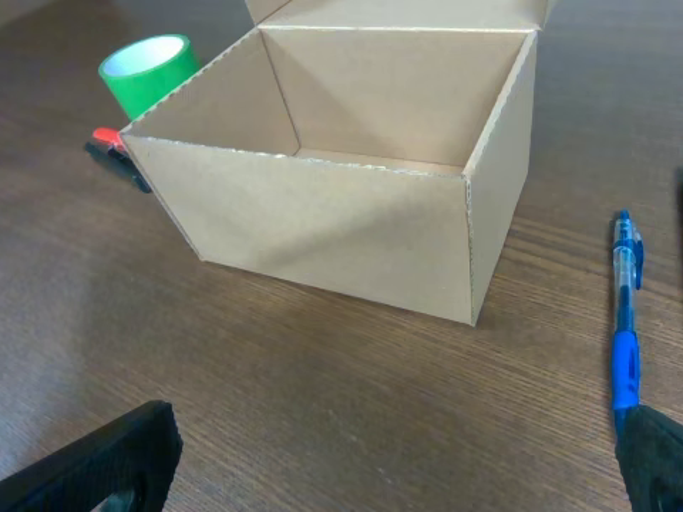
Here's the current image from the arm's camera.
Operator: Determine whether the box at 357,77 is within 60cm of the end-effector fingertips. Return a boolean.
Robot: True
Operator: Is the blue pen to your left, gripper-wise? Return a boolean.
Robot: False
Operator: If the gripper moves 7cm in the direction it points, is it still short of the blue pen, or not? Return a boolean.
Robot: True
